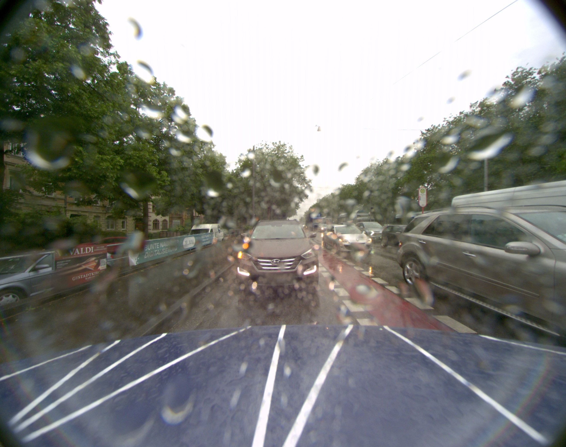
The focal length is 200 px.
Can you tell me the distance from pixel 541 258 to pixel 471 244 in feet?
2.57

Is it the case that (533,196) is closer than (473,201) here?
Yes

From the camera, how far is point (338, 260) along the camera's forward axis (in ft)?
29.0

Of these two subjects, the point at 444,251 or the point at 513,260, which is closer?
the point at 513,260

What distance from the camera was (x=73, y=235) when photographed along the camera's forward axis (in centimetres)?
1831

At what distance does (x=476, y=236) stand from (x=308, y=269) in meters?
2.83

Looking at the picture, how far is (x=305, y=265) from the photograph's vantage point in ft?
14.0

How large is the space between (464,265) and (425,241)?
3.77 ft

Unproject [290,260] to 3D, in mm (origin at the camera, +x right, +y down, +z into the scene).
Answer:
(123, 723, 4086)

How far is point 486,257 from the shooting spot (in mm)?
2848

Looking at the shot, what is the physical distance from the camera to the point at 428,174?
37.5 meters

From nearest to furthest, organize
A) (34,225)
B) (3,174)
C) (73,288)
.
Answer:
(73,288) < (3,174) < (34,225)

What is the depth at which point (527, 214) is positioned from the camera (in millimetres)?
4931

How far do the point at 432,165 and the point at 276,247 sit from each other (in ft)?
138

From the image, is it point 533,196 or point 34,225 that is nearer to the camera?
point 533,196

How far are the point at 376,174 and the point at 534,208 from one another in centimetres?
5949

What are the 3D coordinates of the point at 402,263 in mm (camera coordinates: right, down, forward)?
(2855, 919, 4804)

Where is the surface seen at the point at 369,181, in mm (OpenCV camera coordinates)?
(24012, -12483, 55835)

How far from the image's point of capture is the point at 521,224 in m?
2.71

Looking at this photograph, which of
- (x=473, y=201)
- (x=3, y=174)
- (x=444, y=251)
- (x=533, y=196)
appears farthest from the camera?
(x=3, y=174)

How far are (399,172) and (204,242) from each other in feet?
187

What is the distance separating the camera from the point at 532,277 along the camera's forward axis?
2326 millimetres

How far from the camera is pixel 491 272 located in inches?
108
